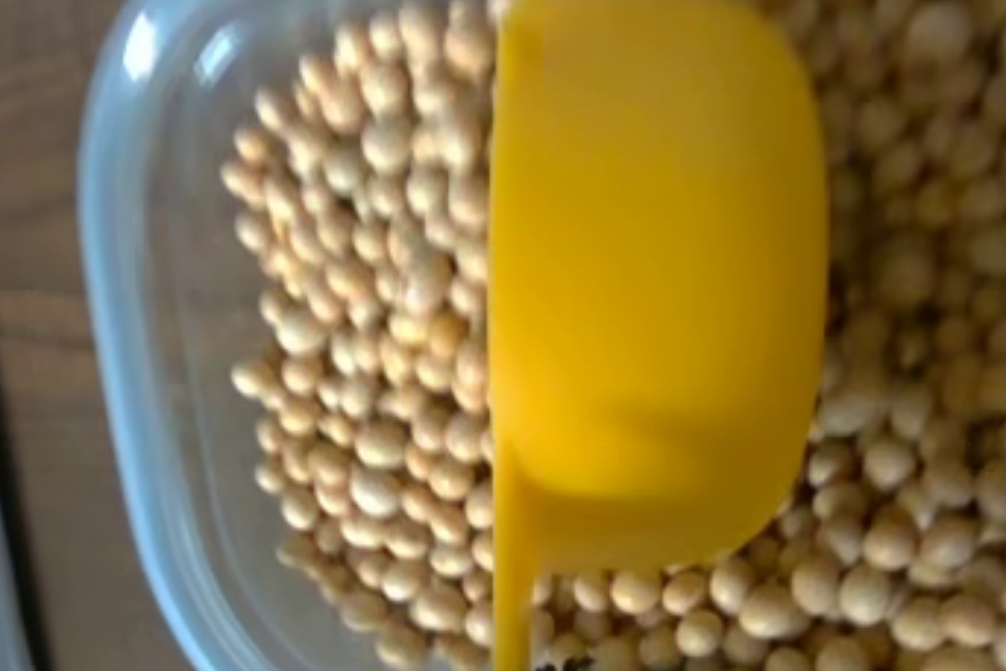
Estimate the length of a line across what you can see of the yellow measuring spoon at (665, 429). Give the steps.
True span ≈ 3.2 cm
Opposite edges: (494, 429), (808, 429)
Apparent span = 808 − 494 = 314 px
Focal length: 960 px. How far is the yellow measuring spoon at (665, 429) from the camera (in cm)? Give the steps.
Depth = focal length × true span / apparent span = 960 × 3.2 / 314 = 9.8 cm
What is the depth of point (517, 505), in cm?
9.0
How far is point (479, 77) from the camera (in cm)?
12.3
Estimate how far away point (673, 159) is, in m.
0.09
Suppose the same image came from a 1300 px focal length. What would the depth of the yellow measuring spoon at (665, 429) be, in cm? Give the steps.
Depth = focal length × true span / apparent span = 1300 × 3.2 / 314 = 13.2 cm
